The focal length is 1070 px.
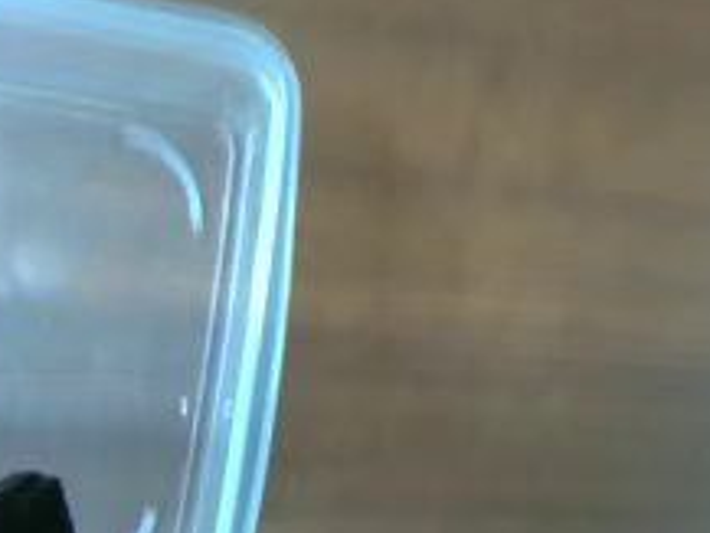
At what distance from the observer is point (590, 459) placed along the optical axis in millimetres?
380

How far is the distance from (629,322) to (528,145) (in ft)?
0.245

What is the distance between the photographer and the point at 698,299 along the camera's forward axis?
386 mm

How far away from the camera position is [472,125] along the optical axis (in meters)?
0.378

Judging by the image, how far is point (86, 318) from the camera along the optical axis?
1.195 feet

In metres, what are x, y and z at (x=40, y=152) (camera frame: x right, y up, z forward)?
(-0.097, 0.038, 0.364)

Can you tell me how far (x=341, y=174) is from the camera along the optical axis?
0.373 metres

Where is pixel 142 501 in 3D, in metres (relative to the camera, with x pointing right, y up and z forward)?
(-0.064, -0.073, 0.365)

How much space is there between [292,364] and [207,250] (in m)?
0.047

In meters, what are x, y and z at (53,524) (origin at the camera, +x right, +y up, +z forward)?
(-0.025, -0.022, 0.104)

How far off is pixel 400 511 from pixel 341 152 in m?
0.123

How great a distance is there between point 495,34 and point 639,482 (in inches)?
6.73

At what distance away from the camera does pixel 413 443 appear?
1.227 ft

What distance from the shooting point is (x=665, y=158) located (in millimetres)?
386

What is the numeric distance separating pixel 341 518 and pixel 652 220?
0.150m

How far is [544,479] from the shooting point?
37.9 centimetres

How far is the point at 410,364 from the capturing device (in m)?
0.374

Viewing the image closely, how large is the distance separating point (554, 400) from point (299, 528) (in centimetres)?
9.5
